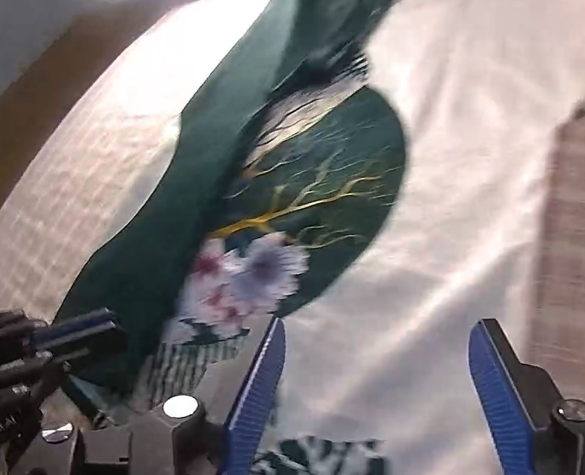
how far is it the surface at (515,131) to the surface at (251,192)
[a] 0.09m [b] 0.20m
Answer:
[b] 0.20m
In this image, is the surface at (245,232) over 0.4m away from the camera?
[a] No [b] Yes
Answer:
[a] No
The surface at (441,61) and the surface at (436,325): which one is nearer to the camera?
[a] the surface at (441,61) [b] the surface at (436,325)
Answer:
[b] the surface at (436,325)
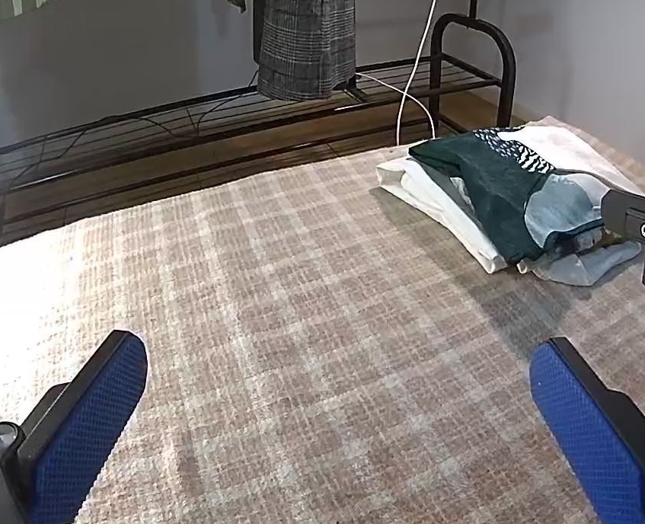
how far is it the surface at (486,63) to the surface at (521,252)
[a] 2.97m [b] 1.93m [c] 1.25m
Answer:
[c] 1.25m
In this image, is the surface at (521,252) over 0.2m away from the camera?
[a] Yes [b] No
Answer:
[a] Yes
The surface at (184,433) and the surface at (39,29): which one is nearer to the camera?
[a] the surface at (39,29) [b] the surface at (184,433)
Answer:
[b] the surface at (184,433)
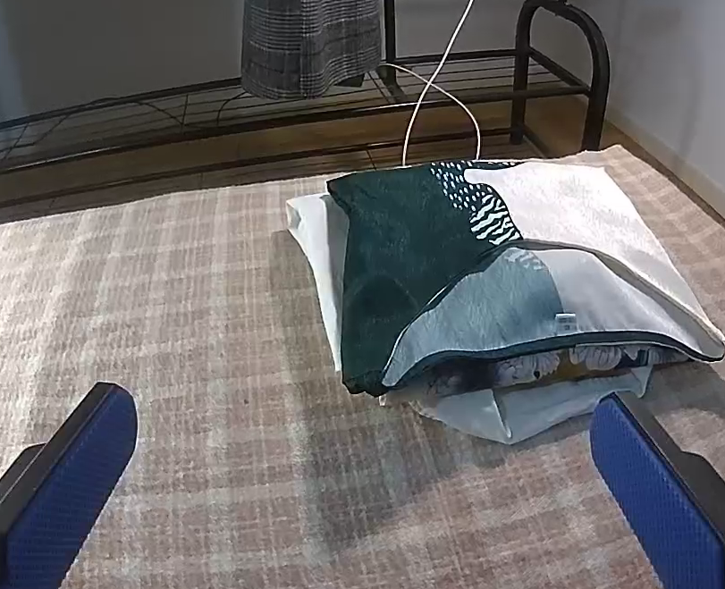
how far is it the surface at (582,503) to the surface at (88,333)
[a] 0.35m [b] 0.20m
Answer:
[a] 0.35m
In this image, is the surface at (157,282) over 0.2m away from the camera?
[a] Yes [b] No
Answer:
[a] Yes
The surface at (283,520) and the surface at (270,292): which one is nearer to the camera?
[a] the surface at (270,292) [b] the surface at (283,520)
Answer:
[b] the surface at (283,520)
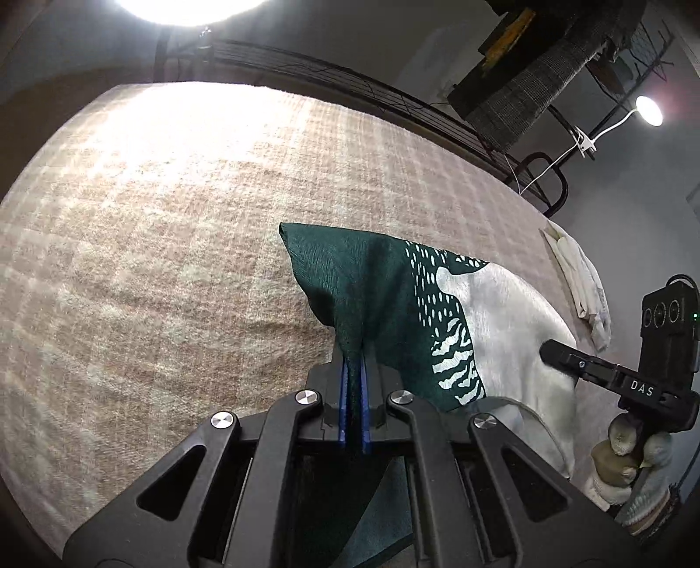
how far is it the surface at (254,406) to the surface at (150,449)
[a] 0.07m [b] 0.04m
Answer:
[a] 0.07m
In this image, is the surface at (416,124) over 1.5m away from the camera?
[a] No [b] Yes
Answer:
[a] No
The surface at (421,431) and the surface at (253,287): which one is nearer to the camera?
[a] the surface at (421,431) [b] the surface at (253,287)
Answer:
[a] the surface at (421,431)
